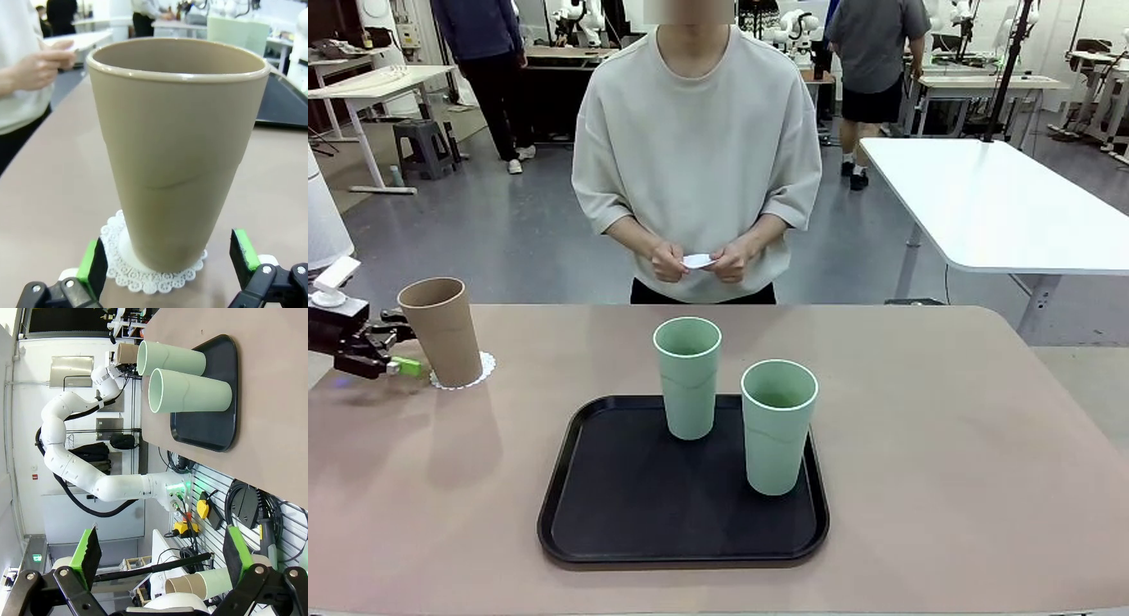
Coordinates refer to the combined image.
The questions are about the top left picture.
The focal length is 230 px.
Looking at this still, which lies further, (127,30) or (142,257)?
(127,30)

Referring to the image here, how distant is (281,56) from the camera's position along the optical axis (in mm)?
2119

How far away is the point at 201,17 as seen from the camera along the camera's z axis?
2.112 meters

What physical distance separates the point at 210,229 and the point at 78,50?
3.658ft

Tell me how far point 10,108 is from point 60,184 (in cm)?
31.5

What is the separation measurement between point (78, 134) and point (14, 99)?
24.0 cm

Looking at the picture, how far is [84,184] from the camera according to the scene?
0.852ft

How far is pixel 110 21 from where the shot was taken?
3.167m

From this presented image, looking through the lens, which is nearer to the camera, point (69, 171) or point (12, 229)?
point (12, 229)

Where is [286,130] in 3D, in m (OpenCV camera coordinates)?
(0.232, -0.042, 0.363)

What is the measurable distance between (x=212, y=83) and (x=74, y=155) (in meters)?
0.264

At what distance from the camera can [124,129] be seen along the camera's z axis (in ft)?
0.299

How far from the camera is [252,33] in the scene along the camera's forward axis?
0.470 meters

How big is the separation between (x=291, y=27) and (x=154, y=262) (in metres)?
2.524

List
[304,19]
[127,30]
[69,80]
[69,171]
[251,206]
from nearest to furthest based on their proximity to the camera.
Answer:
1. [251,206]
2. [69,171]
3. [304,19]
4. [69,80]
5. [127,30]

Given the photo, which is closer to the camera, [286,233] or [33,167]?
[286,233]

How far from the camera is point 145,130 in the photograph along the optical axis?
8.6cm

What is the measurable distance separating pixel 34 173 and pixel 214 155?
0.833 ft

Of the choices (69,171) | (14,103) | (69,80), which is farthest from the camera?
(69,80)

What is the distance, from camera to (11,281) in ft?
0.518

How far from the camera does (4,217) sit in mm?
215

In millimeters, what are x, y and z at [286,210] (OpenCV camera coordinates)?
(146, 61, 225)

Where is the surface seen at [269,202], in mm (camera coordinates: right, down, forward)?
(128, 54, 235)
